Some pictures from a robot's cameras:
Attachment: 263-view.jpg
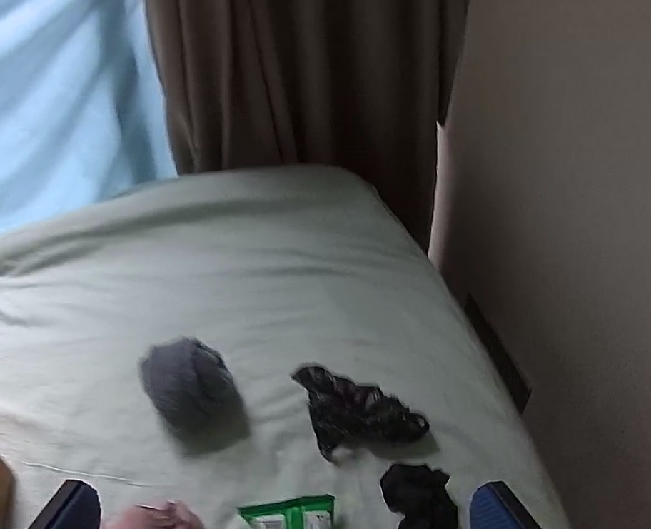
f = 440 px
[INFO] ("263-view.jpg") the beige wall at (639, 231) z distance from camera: 39 centimeters.
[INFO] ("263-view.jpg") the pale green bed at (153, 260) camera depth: 62 centimeters.
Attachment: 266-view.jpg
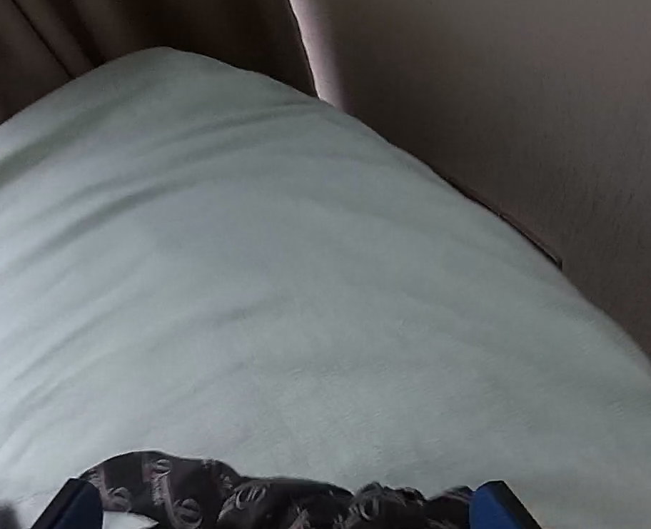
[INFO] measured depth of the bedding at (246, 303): 19 centimeters.
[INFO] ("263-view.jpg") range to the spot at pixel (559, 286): 55 centimeters.
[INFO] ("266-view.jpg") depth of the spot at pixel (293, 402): 15 centimeters.
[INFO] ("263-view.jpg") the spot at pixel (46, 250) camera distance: 65 centimeters.
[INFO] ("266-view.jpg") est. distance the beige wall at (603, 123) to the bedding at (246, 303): 29 centimeters.
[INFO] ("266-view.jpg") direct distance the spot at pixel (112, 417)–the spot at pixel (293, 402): 8 centimeters.
